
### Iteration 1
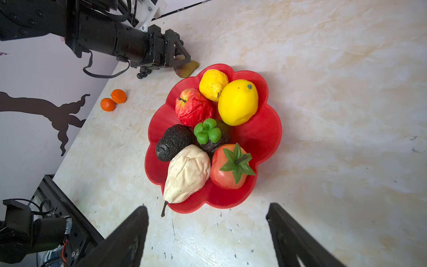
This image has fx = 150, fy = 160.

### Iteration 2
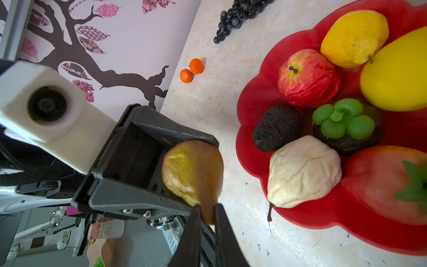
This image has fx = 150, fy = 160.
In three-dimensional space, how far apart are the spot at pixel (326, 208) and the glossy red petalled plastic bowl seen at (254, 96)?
approximately 0.177 m

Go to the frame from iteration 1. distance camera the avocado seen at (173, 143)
approximately 0.261 m

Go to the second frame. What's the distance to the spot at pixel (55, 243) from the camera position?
approximately 0.770 m

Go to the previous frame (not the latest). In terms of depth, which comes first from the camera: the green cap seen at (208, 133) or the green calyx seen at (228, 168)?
the green calyx

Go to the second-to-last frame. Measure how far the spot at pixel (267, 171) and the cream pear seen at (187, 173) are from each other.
approximately 0.125 m

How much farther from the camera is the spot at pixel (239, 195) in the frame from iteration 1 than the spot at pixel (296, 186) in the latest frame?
0.031 m

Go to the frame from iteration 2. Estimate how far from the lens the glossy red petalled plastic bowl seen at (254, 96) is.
approximately 0.270 m

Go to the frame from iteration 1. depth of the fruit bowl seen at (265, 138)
approximately 0.225 m

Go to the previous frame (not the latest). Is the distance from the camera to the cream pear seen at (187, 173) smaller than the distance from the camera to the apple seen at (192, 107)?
yes

